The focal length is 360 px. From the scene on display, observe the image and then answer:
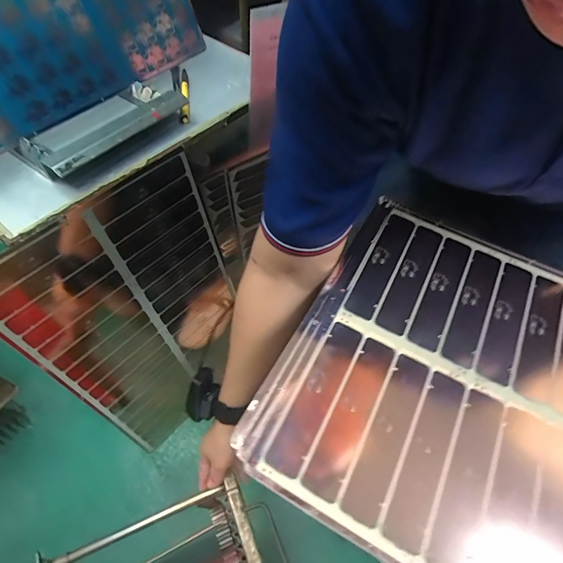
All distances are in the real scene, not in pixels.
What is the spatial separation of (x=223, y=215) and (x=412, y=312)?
1.347ft

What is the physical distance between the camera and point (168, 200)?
51.0 centimetres

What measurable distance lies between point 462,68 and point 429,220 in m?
0.211

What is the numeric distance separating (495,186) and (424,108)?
11.5 cm

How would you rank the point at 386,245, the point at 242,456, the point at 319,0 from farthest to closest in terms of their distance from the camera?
the point at 386,245 > the point at 242,456 > the point at 319,0

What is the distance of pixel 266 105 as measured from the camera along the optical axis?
55.8 cm

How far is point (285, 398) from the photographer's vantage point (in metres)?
0.305

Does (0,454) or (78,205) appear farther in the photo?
(0,454)

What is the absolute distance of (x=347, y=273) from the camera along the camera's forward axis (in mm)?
369

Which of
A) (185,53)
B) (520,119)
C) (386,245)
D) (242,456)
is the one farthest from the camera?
(185,53)

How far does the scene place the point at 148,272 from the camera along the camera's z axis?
1.768ft

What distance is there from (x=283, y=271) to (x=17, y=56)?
0.389 m

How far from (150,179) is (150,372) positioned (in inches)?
13.49

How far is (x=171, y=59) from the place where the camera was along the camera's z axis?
1.836 feet

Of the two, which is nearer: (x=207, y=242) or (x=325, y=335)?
(x=325, y=335)

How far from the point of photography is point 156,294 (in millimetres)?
571

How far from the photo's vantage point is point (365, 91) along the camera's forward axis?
226 mm

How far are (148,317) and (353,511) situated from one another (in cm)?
45.8

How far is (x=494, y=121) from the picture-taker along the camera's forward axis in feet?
0.794

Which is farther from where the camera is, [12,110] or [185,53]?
[185,53]

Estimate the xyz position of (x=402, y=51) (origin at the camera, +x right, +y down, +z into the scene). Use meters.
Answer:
(0.067, -0.128, 0.203)

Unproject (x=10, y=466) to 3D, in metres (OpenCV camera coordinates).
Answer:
(-0.536, 0.365, 0.721)

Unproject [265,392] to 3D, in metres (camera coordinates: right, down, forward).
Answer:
(-0.014, 0.094, 0.310)
